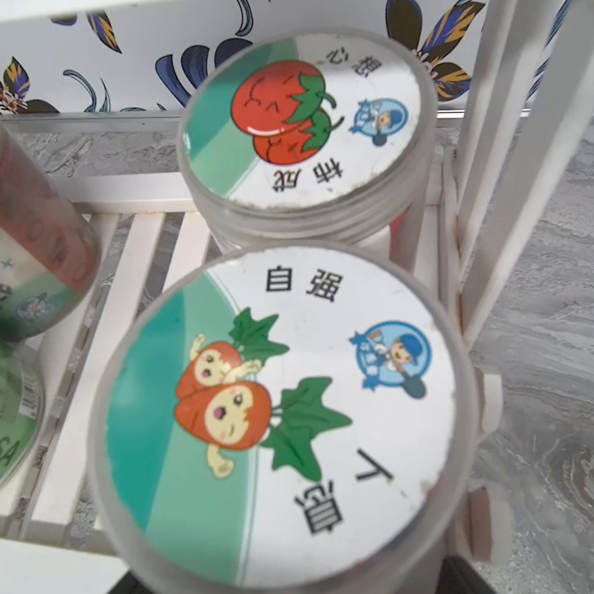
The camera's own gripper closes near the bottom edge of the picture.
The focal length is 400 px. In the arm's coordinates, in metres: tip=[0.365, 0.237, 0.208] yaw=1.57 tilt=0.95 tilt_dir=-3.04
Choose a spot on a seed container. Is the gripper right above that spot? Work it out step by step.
Seed container: at (283, 422)
Spot straight below the gripper: (347, 581)
Offset right in the picture ≈ -0.001 m
Offset up in the picture ≈ 0.028 m
Picture right, in the arm's axes = (cos(yaw), sin(yaw)) = (cos(1.57), sin(1.57)) = (0.001, 1.000)
Picture up, in the arm's axes = (-sin(yaw), cos(yaw)) = (-1.000, 0.001)
Move = offset right × picture right + offset up × picture up = -0.001 × (0.001, 1.000) + 0.028 × (-1.000, 0.001) = (-0.028, -0.001) m
Target = tip + move = (0.365, 0.237) + (-0.028, -0.001) = (0.337, 0.236) m
Length of the move = √((-0.028)² + (-0.001)²) = 0.028 m
Lined up (within 0.02 m)? 0.028 ≥ 0.02, so no
